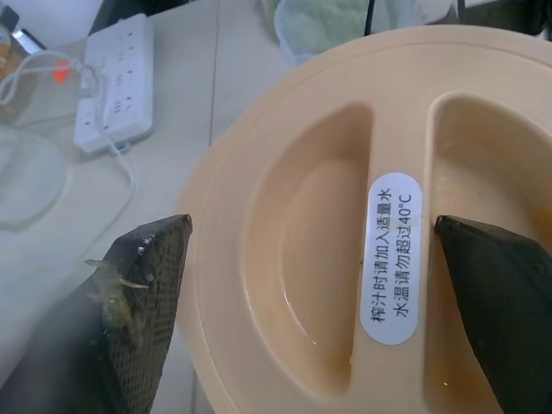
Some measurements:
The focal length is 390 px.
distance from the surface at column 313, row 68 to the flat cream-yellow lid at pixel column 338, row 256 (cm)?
Around 6.1cm.
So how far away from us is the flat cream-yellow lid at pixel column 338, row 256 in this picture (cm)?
It's about 11.1cm away.
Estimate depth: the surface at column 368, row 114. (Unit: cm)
Roughly 10.7cm from the viewpoint.
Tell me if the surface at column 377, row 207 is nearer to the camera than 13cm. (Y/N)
Y
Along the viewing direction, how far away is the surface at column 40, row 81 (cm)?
49.4cm.
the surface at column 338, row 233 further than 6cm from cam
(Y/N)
Y
